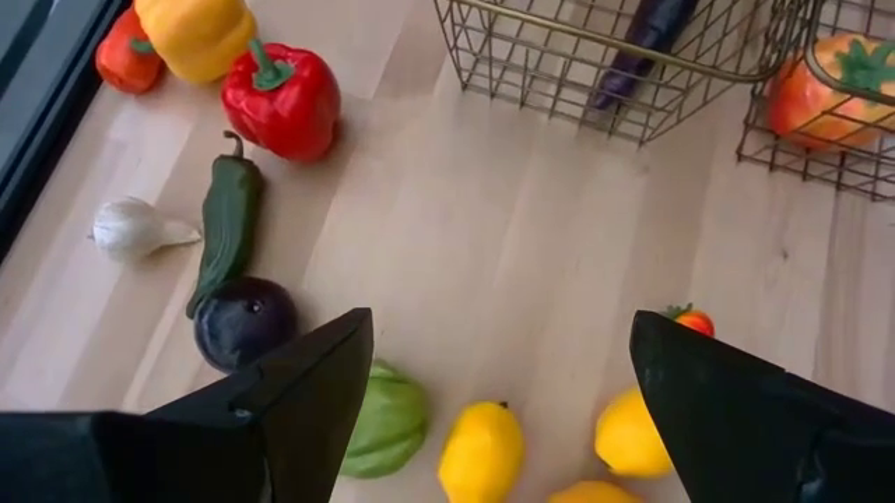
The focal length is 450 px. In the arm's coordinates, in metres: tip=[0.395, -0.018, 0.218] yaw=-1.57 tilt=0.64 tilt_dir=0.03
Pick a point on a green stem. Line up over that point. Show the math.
Green stem: pixel (274, 71)
Where the gripper would land: (474, 372)
Gap right in the image ≈ -0.131 m
Gap up in the image ≈ 0.190 m
Image right, in the arm's axes = (cos(yaw), sin(yaw)) = (cos(-1.57), sin(-1.57)) = (0.001, -1.000)
Image up, in the arm's axes = (-sin(yaw), cos(yaw)) = (1.000, 0.001)
Move = gap right × image right + gap up × image up = -0.131 × (0.001, -1.000) + 0.190 × (1.000, 0.001) = (0.190, 0.131) m
Target = tip + move = (0.395, -0.018) + (0.190, 0.131) = (0.585, 0.113) m
Length of the move = √(0.190² + 0.131²) = 0.231 m
Lined up already (within 0.02 m)? 0.231 ≥ 0.02, so no
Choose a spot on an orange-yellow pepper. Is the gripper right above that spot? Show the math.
Orange-yellow pepper: pixel (200, 30)
Where the gripper would land: (474, 372)
Gap right in the image ≈ -0.200 m
Gap up in the image ≈ 0.244 m
Image right, in the arm's axes = (cos(yaw), sin(yaw)) = (cos(-1.57), sin(-1.57)) = (0.001, -1.000)
Image up, in the arm's axes = (-sin(yaw), cos(yaw)) = (1.000, 0.001)
Move = gap right × image right + gap up × image up = -0.200 × (0.001, -1.000) + 0.244 × (1.000, 0.001) = (0.244, 0.200) m
Target = tip + move = (0.395, -0.018) + (0.244, 0.200) = (0.639, 0.182) m
Length of the move = √(0.244² + 0.200²) = 0.315 m
Lined up (within 0.02 m)? 0.315 ≥ 0.02, so no
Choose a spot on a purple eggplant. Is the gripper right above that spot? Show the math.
Purple eggplant: pixel (648, 30)
Where the gripper would land: (474, 372)
Gap right in the image ≈ 0.138 m
Gap up in the image ≈ 0.255 m
Image right, in the arm's axes = (cos(yaw), sin(yaw)) = (cos(-1.57), sin(-1.57)) = (0.001, -1.000)
Image up, in the arm's axes = (-sin(yaw), cos(yaw)) = (1.000, 0.001)
Move = gap right × image right + gap up × image up = 0.138 × (0.001, -1.000) + 0.255 × (1.000, 0.001) = (0.255, -0.138) m
Target = tip + move = (0.395, -0.018) + (0.255, -0.138) = (0.650, -0.156) m
Length of the move = √(0.255² + (-0.138)²) = 0.290 m
Lined up (within 0.02 m)? 0.290 ≥ 0.02, so no
